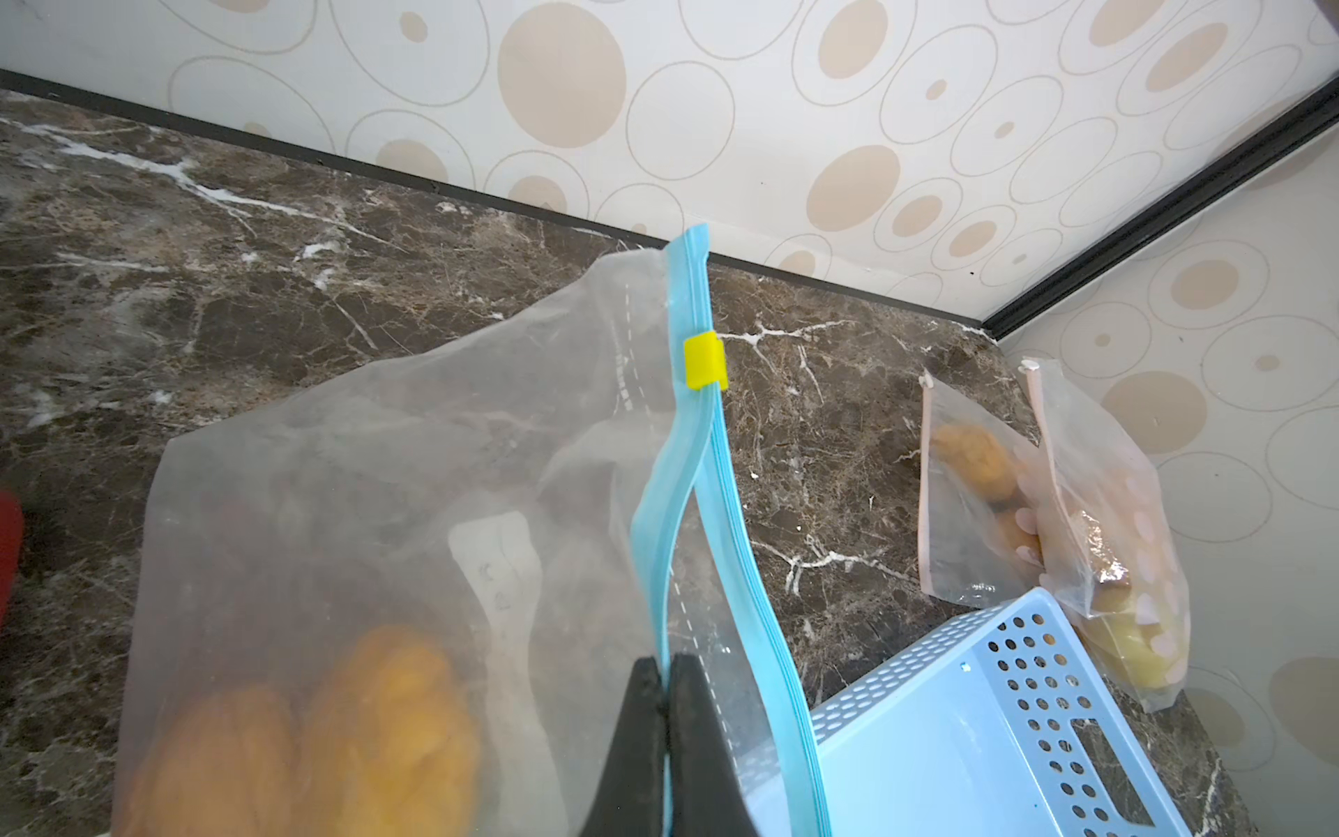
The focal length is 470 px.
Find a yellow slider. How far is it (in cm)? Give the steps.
Position in the image: (704, 360)
Edge pixels: (704, 332), (707, 385)
Apparent size = √((707 − 704)² + (385 − 332)²) = 53 px
True size ≈ 1.3 cm
Distance from the camera = focal length × true size ÷ apparent size = 470 × 1.3 ÷ 53 = 11.5 cm
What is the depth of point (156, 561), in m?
0.23
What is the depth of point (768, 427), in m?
0.45
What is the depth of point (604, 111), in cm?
41.9
